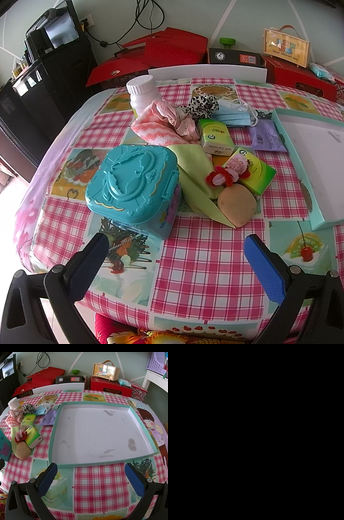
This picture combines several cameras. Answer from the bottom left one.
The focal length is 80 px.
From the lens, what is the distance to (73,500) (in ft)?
0.400

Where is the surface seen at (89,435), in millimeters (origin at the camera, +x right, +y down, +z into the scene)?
(16, -1, 220)

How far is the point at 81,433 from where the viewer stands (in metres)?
0.225

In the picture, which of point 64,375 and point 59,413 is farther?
point 64,375

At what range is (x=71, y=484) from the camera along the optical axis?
14.6 centimetres

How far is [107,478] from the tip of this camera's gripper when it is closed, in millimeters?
69

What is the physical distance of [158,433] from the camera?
0.750ft

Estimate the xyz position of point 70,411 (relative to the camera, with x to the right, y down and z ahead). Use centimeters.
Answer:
(-4.9, -9.1, 28.5)

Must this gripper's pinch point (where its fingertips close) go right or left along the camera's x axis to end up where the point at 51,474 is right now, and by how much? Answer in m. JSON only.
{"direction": "left", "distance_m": 0.052}

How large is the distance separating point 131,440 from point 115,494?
16.3 centimetres

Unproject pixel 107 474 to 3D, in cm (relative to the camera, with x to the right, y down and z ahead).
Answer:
(5.2, 8.7, 15.8)

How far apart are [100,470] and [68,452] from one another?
86 millimetres

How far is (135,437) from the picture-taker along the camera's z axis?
0.718ft

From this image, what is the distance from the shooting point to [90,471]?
16.4cm

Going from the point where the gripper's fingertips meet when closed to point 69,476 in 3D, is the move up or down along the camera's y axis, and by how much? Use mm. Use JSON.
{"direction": "down", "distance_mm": 43}

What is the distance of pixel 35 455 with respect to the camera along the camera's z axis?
185mm

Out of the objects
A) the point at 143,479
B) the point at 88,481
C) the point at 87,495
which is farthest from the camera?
the point at 88,481

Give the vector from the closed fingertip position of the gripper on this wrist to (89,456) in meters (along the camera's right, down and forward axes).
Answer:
(0.001, 0.004, 0.057)

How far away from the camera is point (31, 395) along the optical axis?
409 mm

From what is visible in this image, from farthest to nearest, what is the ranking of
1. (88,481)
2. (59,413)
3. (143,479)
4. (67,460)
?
(59,413), (67,460), (88,481), (143,479)

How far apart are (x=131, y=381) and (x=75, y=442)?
85.9cm

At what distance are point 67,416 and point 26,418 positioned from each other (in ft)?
0.512

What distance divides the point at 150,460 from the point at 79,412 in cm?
29.5

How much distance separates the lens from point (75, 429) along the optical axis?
0.766 ft

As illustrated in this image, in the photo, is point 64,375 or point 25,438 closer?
point 25,438

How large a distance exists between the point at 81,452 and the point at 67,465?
0.159 feet

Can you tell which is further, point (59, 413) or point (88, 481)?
point (59, 413)
